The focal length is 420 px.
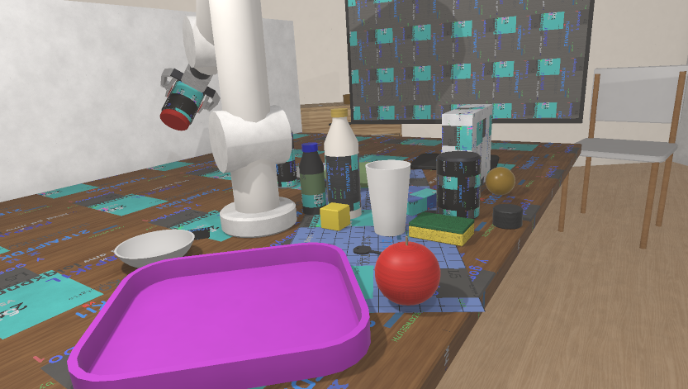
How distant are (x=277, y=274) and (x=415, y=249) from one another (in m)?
0.201

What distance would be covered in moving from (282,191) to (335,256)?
436mm

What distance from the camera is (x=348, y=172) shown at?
746 mm

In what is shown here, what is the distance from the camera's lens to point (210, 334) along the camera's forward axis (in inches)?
17.45

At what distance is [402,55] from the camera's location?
1121mm

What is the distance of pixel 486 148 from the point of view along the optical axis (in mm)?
943

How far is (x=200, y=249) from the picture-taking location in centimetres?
67.6

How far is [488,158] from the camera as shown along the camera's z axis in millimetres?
971

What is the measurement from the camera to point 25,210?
3.111ft

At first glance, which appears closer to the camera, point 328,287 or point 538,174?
point 328,287

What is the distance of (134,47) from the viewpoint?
1.254 m

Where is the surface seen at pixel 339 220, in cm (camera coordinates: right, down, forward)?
(-0.7, 4.4, 71.2)

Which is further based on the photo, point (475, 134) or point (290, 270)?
point (475, 134)

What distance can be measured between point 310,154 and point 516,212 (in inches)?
14.41

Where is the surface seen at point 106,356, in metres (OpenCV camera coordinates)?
(-0.233, 0.159, 0.418)

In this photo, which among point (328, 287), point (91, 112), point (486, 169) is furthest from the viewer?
point (91, 112)

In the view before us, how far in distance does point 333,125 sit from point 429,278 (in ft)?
1.221
